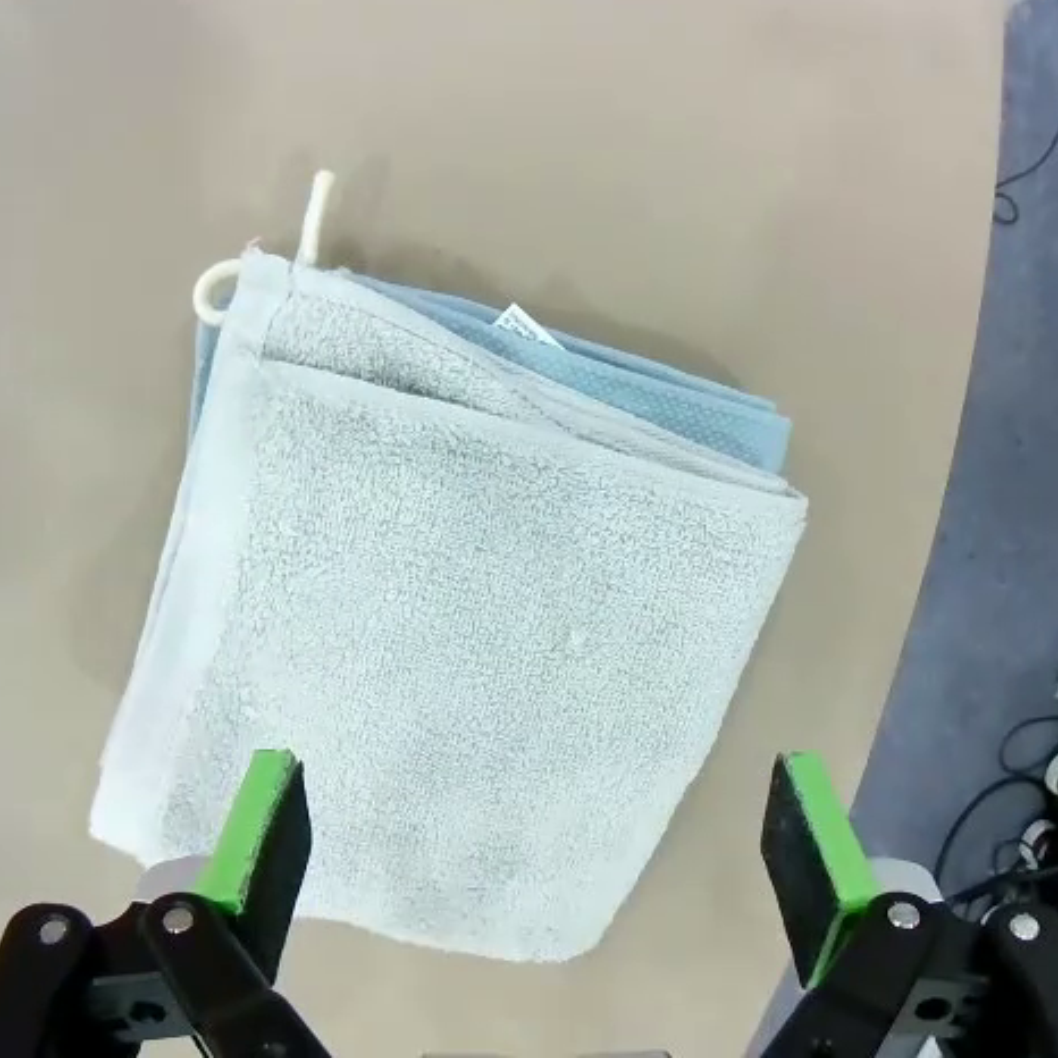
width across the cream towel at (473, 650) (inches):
6.9
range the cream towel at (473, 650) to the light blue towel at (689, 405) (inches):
3.7
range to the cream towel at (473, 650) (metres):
0.235
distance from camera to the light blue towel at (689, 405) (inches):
9.0
